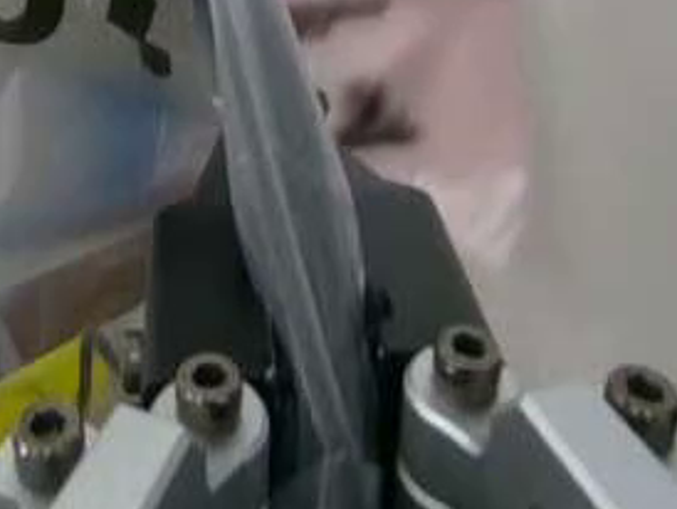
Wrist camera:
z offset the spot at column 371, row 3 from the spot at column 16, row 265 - 20.5 centimetres
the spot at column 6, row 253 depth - 14.3 centimetres
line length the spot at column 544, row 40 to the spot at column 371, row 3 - 9.3 centimetres
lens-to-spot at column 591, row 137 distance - 41.9 centimetres
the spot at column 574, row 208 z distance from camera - 44.0 centimetres
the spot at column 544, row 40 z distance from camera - 39.5 centimetres
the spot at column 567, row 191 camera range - 43.5 centimetres
